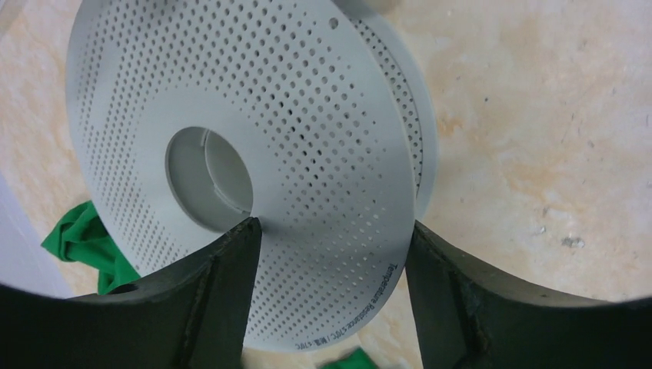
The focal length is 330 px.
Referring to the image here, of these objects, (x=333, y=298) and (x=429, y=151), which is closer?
(x=333, y=298)

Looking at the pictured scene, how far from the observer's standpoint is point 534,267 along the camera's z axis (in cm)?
17.4

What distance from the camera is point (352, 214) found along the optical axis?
0.413ft

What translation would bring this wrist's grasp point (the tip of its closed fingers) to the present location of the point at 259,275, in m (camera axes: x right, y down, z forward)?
(-0.034, 0.023, 0.006)

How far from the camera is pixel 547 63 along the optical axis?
0.14 m

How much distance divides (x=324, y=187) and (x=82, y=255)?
0.31 meters

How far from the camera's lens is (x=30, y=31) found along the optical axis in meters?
0.28

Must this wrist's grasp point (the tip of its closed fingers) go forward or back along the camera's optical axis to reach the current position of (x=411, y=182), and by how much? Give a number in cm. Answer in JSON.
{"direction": "back", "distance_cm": 3.7}

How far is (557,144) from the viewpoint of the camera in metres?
0.15

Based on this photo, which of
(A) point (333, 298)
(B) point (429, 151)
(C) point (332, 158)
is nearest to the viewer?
(C) point (332, 158)

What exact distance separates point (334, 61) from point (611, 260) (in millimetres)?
162

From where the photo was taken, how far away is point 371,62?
0.341 feet

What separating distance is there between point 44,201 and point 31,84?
13.8 cm

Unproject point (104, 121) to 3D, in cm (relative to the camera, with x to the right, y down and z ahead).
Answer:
(-11.5, -3.2, 16.6)

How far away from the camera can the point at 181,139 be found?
155 mm

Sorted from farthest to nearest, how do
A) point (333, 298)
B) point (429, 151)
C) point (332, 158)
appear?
point (429, 151)
point (333, 298)
point (332, 158)

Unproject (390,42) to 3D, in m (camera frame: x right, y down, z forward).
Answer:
(0.028, -0.068, 0.160)

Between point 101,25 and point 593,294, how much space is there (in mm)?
267

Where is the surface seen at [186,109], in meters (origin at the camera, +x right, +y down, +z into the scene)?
(-0.062, -0.032, 0.142)

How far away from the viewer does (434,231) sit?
0.622 ft

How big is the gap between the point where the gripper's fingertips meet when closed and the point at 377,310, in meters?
0.04

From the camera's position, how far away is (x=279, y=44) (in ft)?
0.38

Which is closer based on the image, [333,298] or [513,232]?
[333,298]

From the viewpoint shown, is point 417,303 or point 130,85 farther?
point 130,85

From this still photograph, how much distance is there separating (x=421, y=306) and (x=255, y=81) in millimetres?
104

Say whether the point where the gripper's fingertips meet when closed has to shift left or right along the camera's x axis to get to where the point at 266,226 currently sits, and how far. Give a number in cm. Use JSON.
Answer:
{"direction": "left", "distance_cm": 2.8}

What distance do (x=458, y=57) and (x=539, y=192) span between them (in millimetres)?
76
